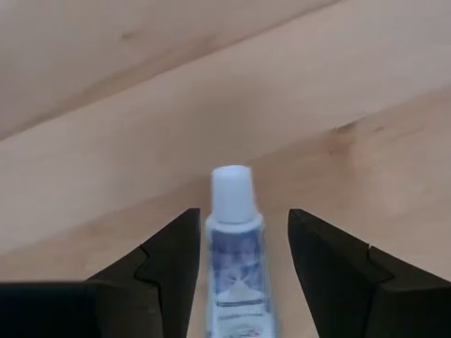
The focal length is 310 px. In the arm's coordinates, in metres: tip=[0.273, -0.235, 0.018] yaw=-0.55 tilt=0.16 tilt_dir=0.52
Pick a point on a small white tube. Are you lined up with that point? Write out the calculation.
Small white tube: at (234, 248)
Spot straight below the gripper: (239, 207)
Offset right in the picture ≈ -0.002 m
Offset up in the picture ≈ -0.018 m
Picture right, in the arm's axes = (cos(yaw), sin(yaw)) = (cos(-0.55), sin(-0.55)) = (0.853, -0.523)
Picture up, in the arm's axes = (-sin(yaw), cos(yaw)) = (0.523, 0.853)
Move = offset right * picture right + offset up * picture up = -0.002 * (0.853, -0.523) + (-0.018) * (0.523, 0.853) = (-0.011, -0.014) m
Goal = tip + move = (0.273, -0.235) + (-0.011, -0.014) = (0.262, -0.249) m
Distance to move = sqrt((-0.011)^2 + (-0.014)^2) = 0.018 m
Lined up (within 0.02 m)? 0.018 < 0.02, so yes
